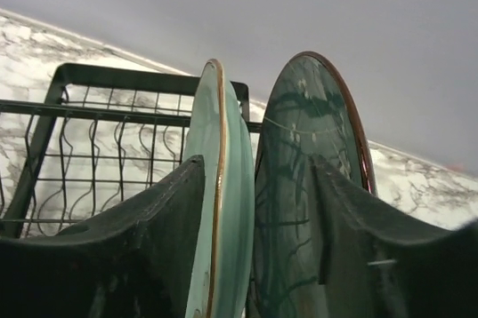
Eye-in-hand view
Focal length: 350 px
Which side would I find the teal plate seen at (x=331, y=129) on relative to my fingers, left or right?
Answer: right
